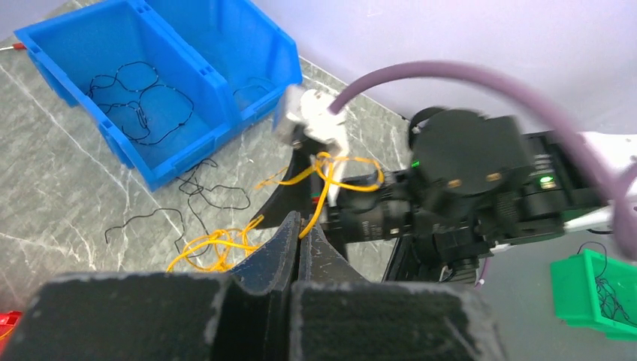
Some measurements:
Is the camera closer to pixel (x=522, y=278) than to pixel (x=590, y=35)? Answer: No
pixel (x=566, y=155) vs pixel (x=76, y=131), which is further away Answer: Pixel (x=76, y=131)
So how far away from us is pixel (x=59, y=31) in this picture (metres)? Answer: 0.422 m
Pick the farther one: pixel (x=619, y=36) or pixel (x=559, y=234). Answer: Pixel (x=619, y=36)
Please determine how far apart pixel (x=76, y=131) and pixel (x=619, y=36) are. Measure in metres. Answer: 0.778 m
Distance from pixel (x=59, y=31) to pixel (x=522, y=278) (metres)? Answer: 0.827 m
